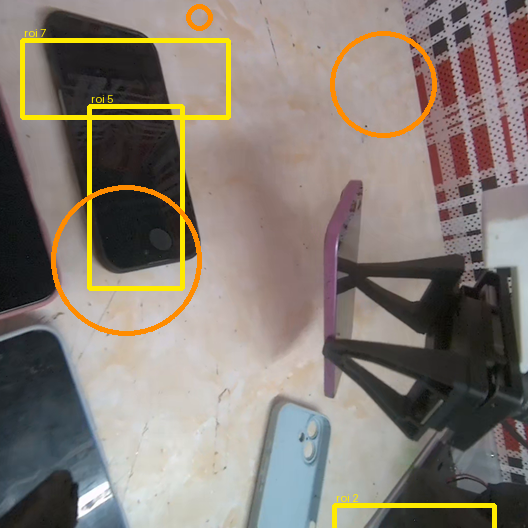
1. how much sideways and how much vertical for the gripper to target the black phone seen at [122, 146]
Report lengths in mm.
left 72 mm and up 65 mm
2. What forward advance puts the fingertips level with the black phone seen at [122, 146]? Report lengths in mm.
around 177 mm
